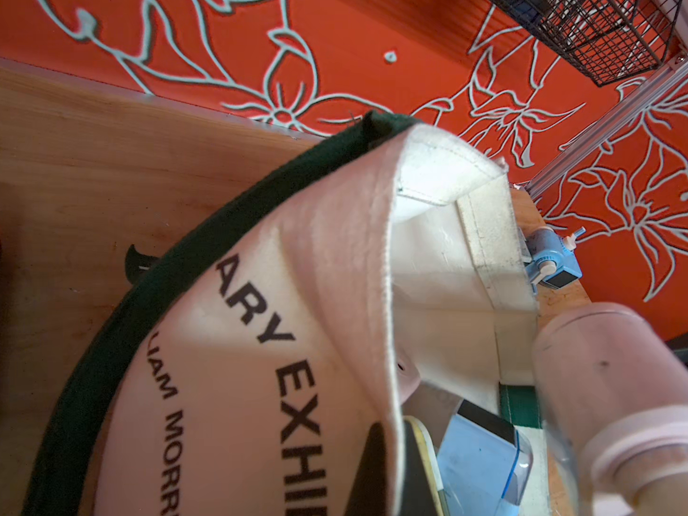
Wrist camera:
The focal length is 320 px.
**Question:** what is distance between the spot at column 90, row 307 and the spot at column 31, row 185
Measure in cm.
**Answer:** Going straight from the spot at column 90, row 307 to the spot at column 31, row 185 covers 11.3 cm.

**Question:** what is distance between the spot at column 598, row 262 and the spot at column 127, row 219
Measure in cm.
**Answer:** Going straight from the spot at column 598, row 262 to the spot at column 127, row 219 covers 86.9 cm.

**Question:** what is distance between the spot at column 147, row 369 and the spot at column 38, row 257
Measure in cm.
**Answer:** Going straight from the spot at column 147, row 369 to the spot at column 38, row 257 covers 21.3 cm.

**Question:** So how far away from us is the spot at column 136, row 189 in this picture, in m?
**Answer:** From the lens, the spot at column 136, row 189 is about 0.328 m away.

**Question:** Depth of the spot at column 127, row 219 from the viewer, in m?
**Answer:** The spot at column 127, row 219 lies at roughly 0.310 m from the camera.

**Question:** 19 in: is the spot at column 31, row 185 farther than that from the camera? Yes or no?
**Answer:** no

